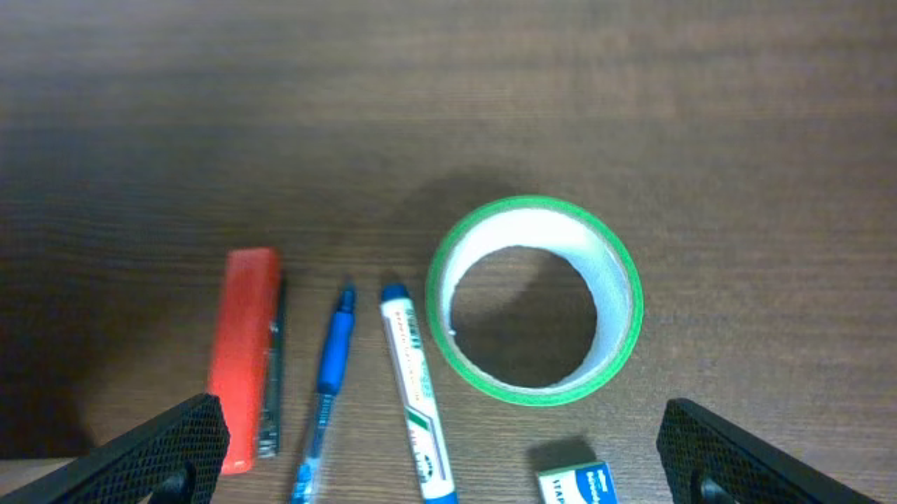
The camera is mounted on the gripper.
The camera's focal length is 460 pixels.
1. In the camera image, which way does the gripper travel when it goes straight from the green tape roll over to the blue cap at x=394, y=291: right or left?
Left.
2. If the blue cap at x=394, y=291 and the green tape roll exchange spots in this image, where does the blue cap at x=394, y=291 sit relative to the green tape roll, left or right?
Right.
